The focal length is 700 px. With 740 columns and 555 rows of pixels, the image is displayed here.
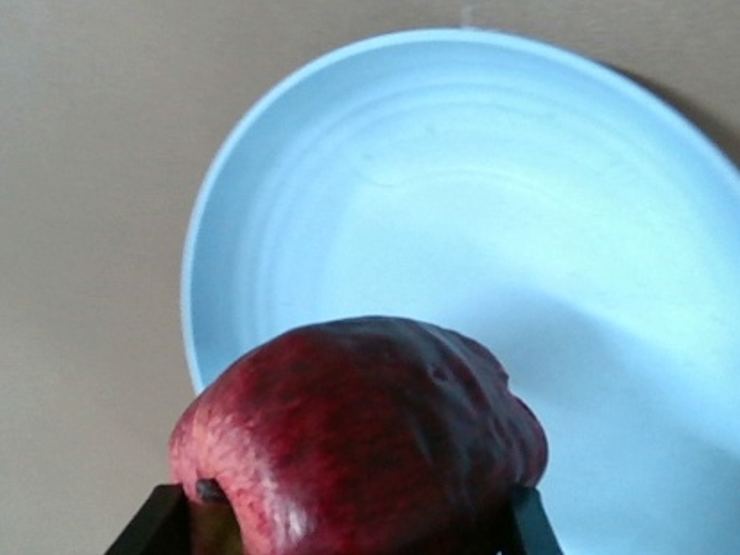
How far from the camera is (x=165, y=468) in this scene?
12.60 inches

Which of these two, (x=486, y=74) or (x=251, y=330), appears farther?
(x=251, y=330)

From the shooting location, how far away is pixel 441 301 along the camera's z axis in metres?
0.219

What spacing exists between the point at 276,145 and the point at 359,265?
0.047 m

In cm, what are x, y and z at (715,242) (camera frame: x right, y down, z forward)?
(8.5, -0.9, 16.7)

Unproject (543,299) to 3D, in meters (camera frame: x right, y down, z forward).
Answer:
(0.051, 0.007, 0.202)

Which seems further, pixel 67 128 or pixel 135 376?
pixel 135 376

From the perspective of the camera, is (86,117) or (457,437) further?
(86,117)

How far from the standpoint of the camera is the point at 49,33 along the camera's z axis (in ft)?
0.932

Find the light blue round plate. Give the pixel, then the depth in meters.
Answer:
(619, 307), 0.190 meters

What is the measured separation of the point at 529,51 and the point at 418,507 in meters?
0.111

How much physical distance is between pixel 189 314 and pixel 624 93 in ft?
0.536

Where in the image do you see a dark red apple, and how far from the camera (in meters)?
(357, 496), 0.125 meters

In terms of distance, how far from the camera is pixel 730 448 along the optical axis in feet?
0.590

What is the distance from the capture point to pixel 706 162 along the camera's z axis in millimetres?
158

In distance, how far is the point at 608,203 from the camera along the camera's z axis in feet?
0.599

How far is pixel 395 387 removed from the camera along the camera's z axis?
0.138 metres

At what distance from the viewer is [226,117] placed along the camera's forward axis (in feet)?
0.818

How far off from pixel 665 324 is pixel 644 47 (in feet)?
0.239
